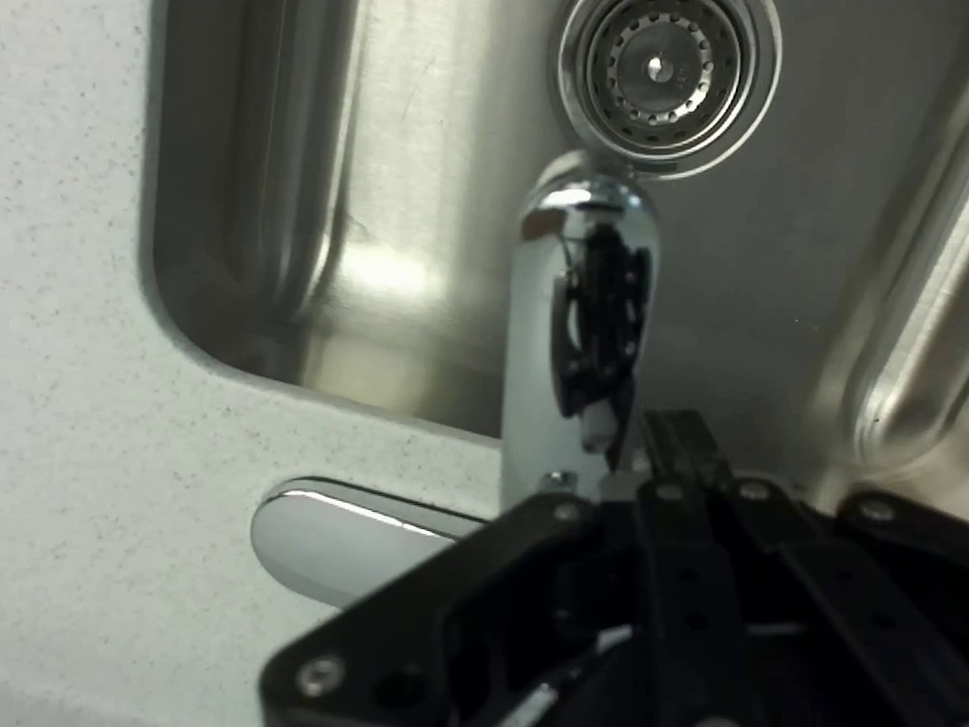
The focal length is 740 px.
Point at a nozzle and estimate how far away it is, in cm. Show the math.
Position in the image: (539, 323)
Endpoints: (508, 328), (644, 341)
Size in the image = √((644 - 508)² + (341 - 328)²) = 137 px
Real size ≈ 2.6 cm
Depth = focal length × real size / size in the image = 740 × 2.6 / 137 = 14.0 cm
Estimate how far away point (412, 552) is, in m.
0.32
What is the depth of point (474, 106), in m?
0.41
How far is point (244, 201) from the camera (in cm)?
39.1
